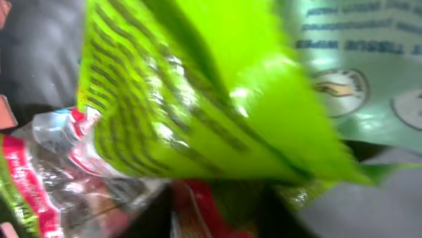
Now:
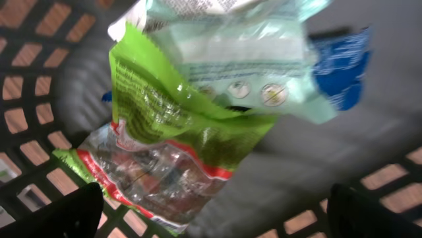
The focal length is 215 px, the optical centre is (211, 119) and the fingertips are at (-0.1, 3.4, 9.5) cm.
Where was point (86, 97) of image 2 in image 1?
[65, 55]
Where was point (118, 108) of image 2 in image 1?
[89, 84]
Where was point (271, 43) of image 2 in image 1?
out of view
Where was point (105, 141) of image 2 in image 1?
[56, 140]
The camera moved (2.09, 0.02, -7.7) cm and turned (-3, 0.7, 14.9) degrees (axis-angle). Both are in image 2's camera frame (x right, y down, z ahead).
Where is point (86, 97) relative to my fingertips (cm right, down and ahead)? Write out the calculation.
Match in image 1: (65, 55)
Lens distortion: small
Without the rotation = (65, 55) rotated by (3, -0.7, -14.9) degrees = (46, 83)
Parallax in x = 46 − 86 = -40 px
Pixels from centre = 46 − 211 = -165 px
Depth = (focal length × move right − pixels from centre × move ahead) ÷ parallax = (215 × 2.09 − (-165) × (-7.7)) ÷ (-40) = (449.35 − 1270.5) ÷ (-40) = -821.15 ÷ (-40) = 20.5 cm
Right of the camera ≈ -12.1 cm
Down from the camera ≈ -2.1 cm
From the fingertips = (right, down, depth) − fingertips = (-12.1, -2.1, 20.5) − (-0.1, 3.4, 9.5) = (-12.0, -5.5, 11.0) cm
If I closed now, would that point be between the fingertips? no
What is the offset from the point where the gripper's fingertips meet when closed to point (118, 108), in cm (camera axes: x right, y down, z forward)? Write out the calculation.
Match in image 1: (89, 84)
Lens distortion: small
Without the rotation = (89, 84) rotated by (3, -0.7, -14.9) degrees = (78, 106)
Parallax in x = 78 − 118 = -40 px
Pixels from centre = 78 − 211 = -133 px
Depth = (focal length × move right − pixels from centre × move ahead) ÷ parallax = (215 × 2.09 − (-133) × (-7.7)) ÷ (-40) = (449.35 − 1024.1) ÷ (-40) = -574.75 ÷ (-40) = 14.4 cm
Right of the camera = (x − centre x) × depth ÷ focal length = (118 − 211) × 14.4 ÷ 215 = -6.2 cm
Down from the camera = (y − centre y) × depth ÷ focal length = (108 − 119) × 14.4 ÷ 215 = -0.7 cm
From the fingertips = (right, down, depth) − fingertips = (-6.2, -0.7, 14.4) − (-0.1, 3.4, 9.5) = (-6.1, -4.1, 4.9) cm
If I closed now, would that point be between the fingertips? no
